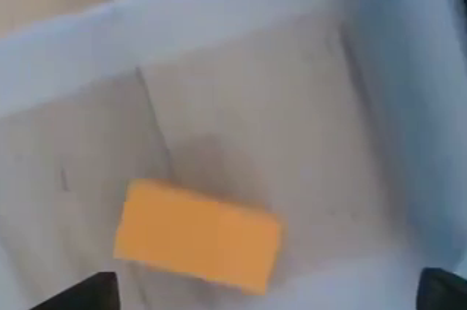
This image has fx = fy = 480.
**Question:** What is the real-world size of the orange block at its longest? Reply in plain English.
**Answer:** The span of the orange block along its longest direction is 0.061m.

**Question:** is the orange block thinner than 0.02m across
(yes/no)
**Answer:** no

